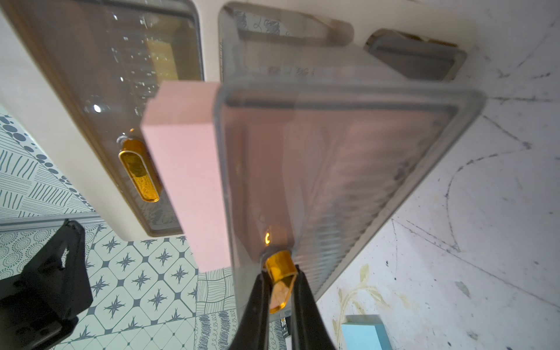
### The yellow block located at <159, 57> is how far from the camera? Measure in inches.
4.2 inches.

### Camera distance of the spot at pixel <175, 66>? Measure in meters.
0.110 meters.

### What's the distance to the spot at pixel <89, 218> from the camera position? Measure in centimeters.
66.9 centimeters.

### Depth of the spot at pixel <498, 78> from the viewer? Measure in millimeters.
114 millimeters.

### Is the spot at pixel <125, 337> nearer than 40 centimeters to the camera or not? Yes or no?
No.

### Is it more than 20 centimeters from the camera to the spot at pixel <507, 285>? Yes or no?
No.

